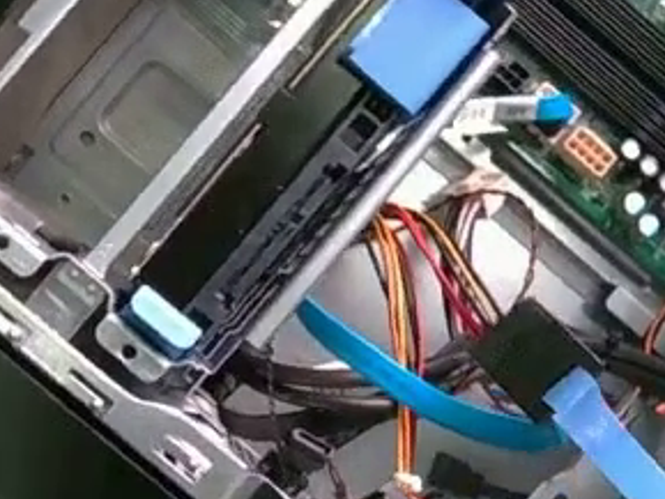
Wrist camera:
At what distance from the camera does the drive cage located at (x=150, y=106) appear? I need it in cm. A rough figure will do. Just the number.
35
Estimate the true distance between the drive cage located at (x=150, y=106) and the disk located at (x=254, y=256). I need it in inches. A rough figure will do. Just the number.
6
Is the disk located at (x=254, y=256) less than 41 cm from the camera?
Yes.
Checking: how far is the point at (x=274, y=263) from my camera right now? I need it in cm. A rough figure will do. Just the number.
20
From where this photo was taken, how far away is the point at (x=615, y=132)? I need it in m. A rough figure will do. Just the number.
0.36
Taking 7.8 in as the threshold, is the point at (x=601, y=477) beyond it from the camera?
Yes.
